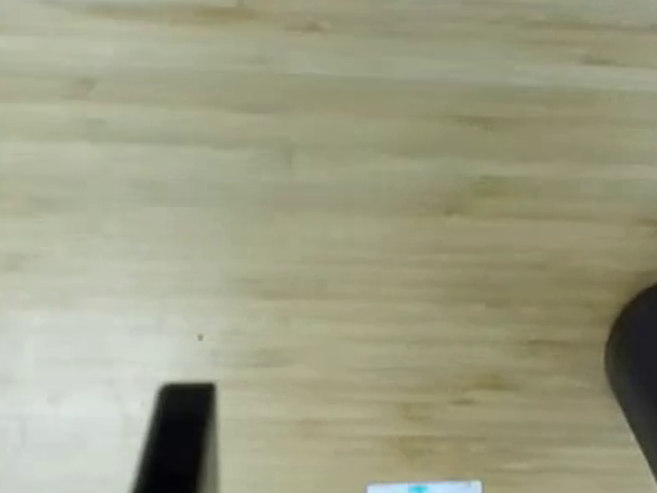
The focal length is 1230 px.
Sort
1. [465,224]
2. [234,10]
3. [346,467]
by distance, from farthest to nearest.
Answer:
[346,467] > [465,224] > [234,10]

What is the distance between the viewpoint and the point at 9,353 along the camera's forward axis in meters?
0.50

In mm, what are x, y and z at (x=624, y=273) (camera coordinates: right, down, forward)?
(123, 11, 510)

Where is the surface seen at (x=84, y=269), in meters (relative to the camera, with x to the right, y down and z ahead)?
(-0.098, 0.010, 0.489)

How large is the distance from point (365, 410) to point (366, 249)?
74 mm

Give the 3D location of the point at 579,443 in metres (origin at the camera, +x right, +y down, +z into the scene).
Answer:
(0.110, 0.087, 0.539)

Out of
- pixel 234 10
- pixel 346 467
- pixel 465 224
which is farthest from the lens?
pixel 346 467

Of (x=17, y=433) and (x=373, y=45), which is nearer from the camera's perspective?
(x=373, y=45)

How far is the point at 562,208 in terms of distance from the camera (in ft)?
1.63

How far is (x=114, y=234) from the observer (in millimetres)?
485

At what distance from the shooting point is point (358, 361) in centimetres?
51.5

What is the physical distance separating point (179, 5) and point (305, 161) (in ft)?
0.25

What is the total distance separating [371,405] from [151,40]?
179 mm

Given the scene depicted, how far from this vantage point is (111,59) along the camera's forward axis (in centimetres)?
46.0

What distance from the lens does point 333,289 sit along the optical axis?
0.50 meters

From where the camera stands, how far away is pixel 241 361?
510mm

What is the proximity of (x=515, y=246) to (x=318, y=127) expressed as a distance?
96mm

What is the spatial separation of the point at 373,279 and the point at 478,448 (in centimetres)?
9.5

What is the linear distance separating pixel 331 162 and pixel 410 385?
0.346 ft

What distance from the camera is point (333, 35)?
1.521ft

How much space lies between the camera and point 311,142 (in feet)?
1.57

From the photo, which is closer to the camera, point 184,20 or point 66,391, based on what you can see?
point 184,20

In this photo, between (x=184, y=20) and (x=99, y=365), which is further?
(x=99, y=365)
